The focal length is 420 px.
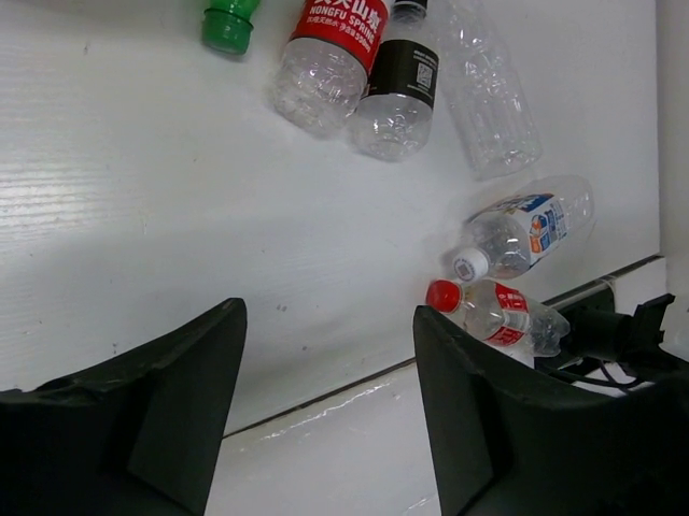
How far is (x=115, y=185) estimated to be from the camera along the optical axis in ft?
0.862

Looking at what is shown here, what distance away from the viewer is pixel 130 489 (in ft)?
0.246

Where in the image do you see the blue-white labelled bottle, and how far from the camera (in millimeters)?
(523, 232), 395 millimeters

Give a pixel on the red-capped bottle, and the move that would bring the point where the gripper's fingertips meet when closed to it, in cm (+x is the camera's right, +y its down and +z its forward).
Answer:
[501, 317], offset (15.6, 3.7, 25.4)

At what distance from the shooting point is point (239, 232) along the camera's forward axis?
1.013ft

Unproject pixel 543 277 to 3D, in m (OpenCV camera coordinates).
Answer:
(0.249, 0.020, 0.528)

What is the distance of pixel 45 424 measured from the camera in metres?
0.052

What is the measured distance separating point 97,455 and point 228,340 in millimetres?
67

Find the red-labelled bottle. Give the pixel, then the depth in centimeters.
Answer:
(333, 53), 27.6 centimeters

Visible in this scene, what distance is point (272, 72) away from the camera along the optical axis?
1.036 ft

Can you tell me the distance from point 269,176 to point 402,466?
0.986ft

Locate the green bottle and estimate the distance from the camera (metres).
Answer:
(229,27), 0.271 metres

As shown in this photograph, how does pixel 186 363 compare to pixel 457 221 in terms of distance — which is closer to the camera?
pixel 186 363

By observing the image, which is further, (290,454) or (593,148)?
(593,148)

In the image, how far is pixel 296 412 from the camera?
342 mm

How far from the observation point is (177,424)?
0.303ft

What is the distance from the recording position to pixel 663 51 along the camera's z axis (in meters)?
0.673

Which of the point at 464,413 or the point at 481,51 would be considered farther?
the point at 481,51

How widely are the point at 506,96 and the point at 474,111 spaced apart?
41 millimetres

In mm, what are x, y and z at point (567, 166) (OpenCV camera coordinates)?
(290, -125, 545)

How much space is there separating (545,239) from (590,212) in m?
0.091
